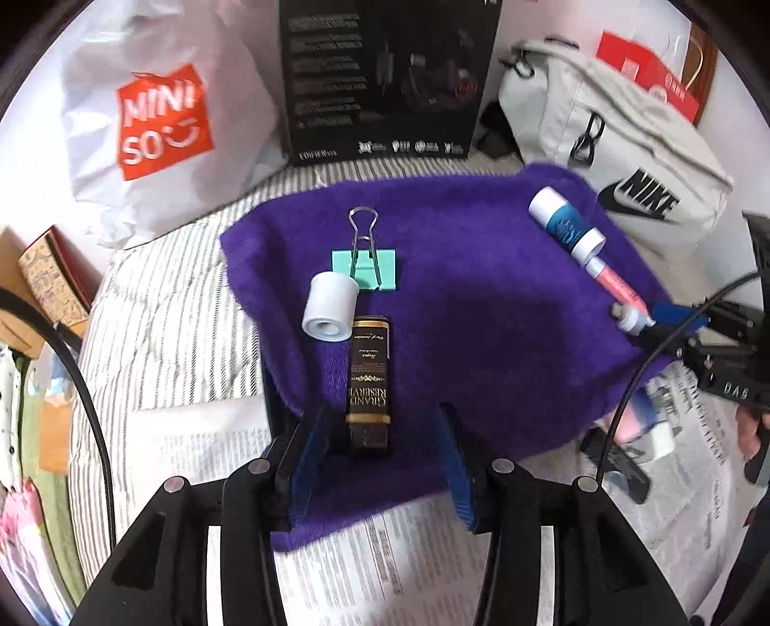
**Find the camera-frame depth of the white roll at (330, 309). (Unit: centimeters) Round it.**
16 centimeters

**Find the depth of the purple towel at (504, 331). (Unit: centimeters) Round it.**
18 centimeters

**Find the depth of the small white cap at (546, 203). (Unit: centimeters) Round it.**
22 centimeters

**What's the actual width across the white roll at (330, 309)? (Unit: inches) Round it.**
1 inch

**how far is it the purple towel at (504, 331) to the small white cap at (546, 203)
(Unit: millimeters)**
141 millimeters

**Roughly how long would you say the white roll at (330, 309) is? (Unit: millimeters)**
40 millimeters

